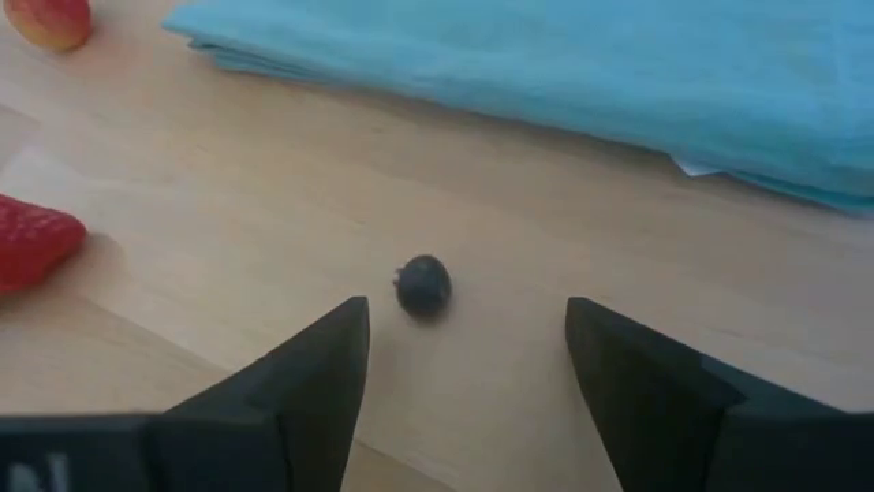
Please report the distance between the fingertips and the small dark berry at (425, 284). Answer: I estimate 1.7 centimetres.
